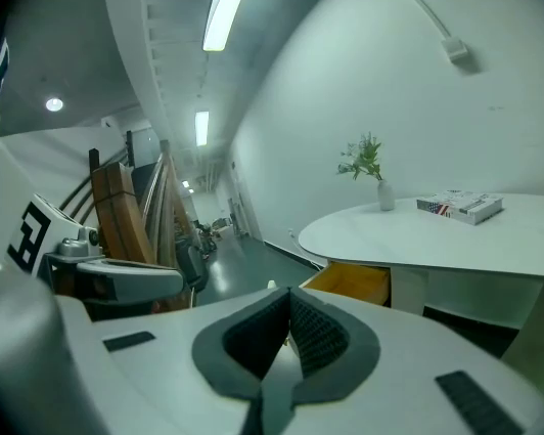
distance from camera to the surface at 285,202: 70.3 in.
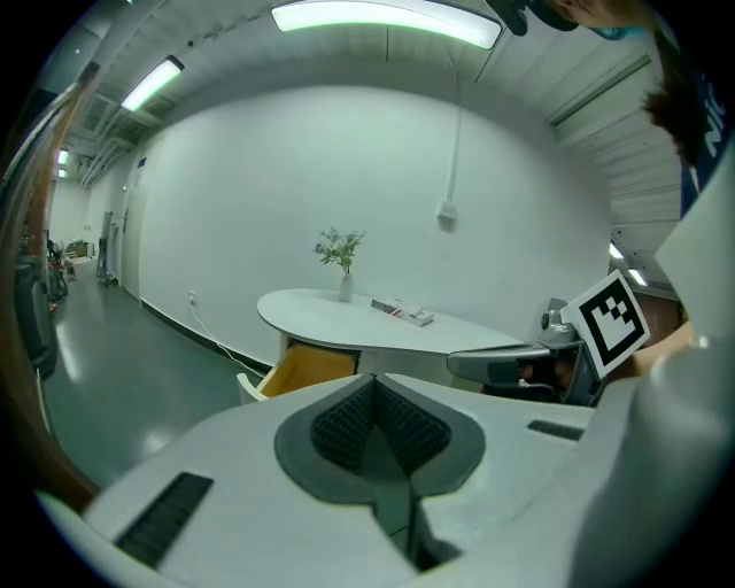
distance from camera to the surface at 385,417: 3.4 in.
